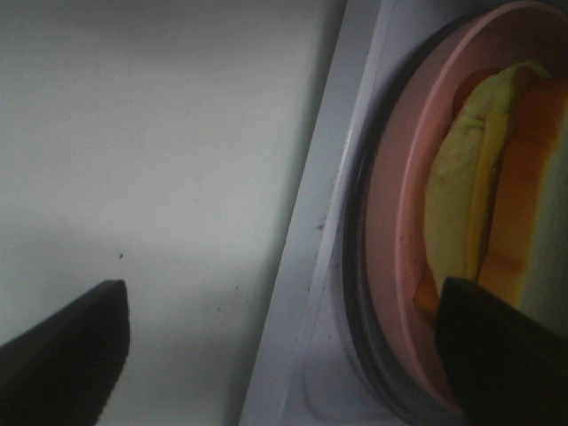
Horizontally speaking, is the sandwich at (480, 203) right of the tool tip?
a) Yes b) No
a
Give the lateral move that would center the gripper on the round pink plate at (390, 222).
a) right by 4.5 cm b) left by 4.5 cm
a
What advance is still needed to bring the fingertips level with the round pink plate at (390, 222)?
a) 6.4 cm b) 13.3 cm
a
